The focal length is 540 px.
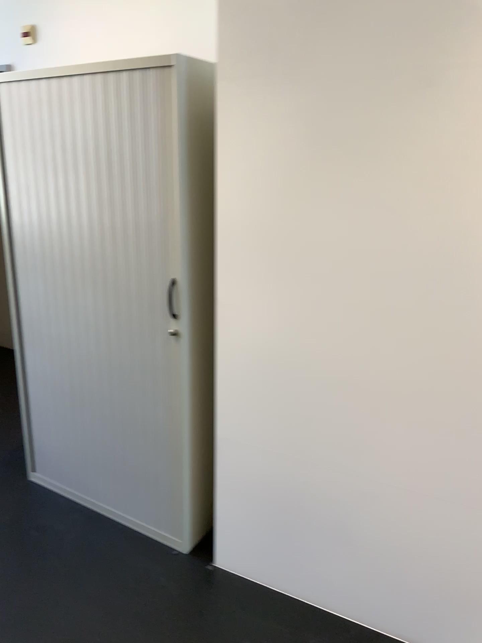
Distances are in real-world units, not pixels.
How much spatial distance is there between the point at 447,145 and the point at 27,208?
1694 millimetres

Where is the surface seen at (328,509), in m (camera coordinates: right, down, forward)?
(0.31, 0.68, 1.86)

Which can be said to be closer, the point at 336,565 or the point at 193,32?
the point at 336,565

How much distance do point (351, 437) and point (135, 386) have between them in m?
0.90

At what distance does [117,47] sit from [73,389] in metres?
1.54

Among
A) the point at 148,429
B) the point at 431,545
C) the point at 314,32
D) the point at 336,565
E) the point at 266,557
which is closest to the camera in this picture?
the point at 314,32

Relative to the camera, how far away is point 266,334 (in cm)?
181

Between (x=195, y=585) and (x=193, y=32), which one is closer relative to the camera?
(x=195, y=585)

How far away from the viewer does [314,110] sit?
156 cm

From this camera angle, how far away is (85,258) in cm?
216

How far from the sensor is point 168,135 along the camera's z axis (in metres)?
1.80

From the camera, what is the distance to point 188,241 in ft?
6.35

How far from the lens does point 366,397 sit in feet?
5.55

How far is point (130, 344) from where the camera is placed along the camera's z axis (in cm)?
213

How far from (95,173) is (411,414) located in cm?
141

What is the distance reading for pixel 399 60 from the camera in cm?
142

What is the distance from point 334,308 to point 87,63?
1.23 m

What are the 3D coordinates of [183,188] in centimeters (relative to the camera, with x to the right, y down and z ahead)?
(-20, -44, 185)

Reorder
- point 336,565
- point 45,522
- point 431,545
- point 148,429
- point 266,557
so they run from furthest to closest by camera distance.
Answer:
point 45,522, point 148,429, point 266,557, point 336,565, point 431,545

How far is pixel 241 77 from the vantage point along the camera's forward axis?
1.65 m

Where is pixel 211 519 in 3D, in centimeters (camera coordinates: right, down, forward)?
(-13, 89, 232)

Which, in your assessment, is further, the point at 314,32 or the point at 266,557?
the point at 266,557

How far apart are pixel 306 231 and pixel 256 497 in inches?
39.7
